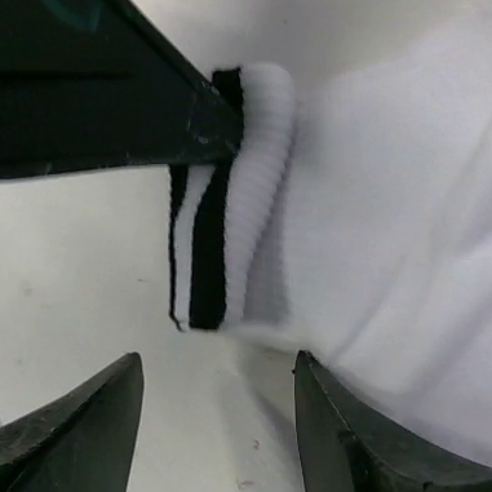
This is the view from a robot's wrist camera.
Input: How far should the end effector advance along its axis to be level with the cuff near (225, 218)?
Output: ~32 millimeters
